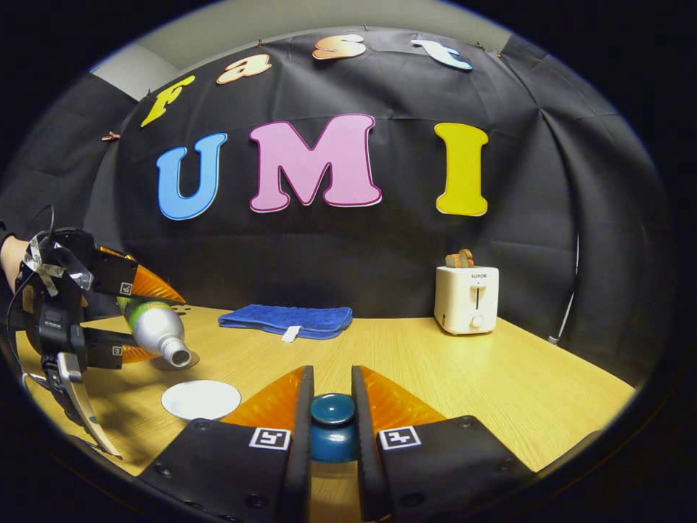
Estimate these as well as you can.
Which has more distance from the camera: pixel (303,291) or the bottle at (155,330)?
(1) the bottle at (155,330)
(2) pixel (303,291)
(2) pixel (303,291)
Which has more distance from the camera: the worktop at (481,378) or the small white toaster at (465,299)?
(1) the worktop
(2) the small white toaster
(2) the small white toaster
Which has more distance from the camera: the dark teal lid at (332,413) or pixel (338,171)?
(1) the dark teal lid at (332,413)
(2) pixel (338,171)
(2) pixel (338,171)
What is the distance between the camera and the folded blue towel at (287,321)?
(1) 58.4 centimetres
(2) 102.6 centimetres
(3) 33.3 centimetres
(1) 58.4 centimetres
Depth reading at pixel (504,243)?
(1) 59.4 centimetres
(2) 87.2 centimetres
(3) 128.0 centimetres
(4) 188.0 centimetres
(1) 59.4 centimetres
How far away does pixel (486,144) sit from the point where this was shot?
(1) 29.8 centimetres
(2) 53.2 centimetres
(2) 53.2 centimetres
